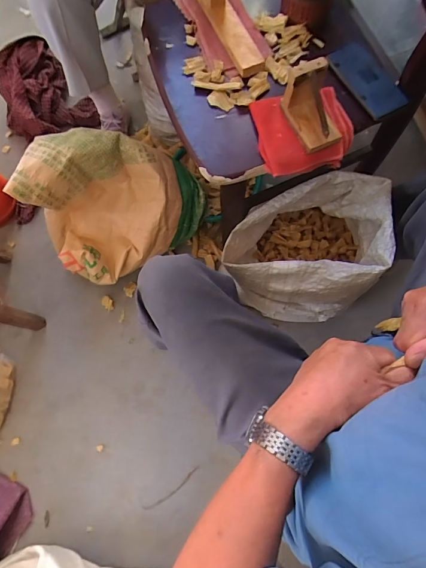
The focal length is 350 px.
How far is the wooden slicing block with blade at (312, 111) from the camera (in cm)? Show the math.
Edges: (300, 62), (316, 151)
Actual span ≈ 14.4 cm
Span in the image = √((316 - 300)² + (151 - 62)²) = 90 px
Distance from the camera = focal length · actual span / span in the image = 350 · 14.4 / 90 = 56.0 cm
